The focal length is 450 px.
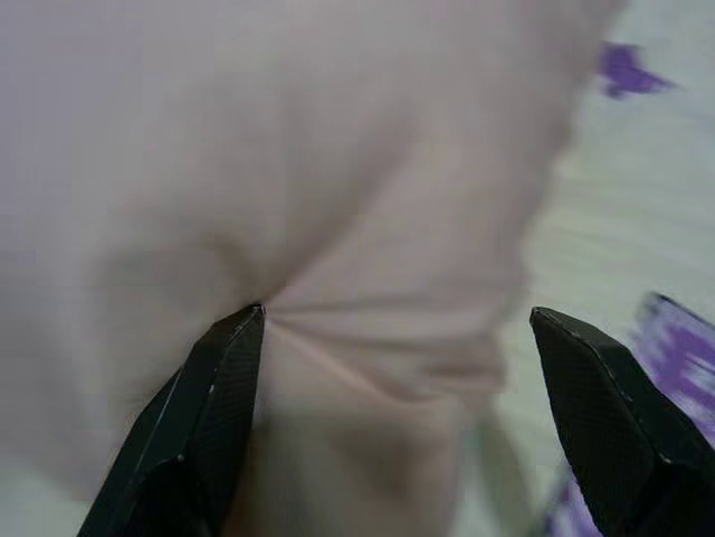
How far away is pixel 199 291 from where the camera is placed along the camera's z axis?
9.2 centimetres

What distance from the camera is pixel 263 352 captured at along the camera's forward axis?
10.4 cm

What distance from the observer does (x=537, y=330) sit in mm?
107

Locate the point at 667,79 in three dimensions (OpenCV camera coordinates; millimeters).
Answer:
(260, -154, 381)

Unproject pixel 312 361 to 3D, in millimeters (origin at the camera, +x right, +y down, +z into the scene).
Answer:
(-12, 25, 116)

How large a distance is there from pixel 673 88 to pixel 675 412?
397mm

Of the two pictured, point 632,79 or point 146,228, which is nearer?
point 146,228

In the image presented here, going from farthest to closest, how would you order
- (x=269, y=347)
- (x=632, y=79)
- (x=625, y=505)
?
(x=632, y=79), (x=269, y=347), (x=625, y=505)

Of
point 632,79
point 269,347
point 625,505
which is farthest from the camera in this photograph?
point 632,79

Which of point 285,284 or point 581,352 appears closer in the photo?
point 581,352

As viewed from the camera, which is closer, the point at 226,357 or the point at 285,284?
the point at 226,357

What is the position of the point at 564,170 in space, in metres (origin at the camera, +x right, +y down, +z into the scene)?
(0.117, -0.052, 0.257)

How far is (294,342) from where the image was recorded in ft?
0.376

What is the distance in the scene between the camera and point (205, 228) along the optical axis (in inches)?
3.52

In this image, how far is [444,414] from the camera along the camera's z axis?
11.9 centimetres

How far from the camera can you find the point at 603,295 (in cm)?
18.7

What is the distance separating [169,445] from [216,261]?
0.038 metres

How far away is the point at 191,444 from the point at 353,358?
56mm

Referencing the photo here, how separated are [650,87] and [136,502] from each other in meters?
0.445

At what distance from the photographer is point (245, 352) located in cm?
9.6

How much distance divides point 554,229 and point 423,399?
0.394ft

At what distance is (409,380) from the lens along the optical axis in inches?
4.74
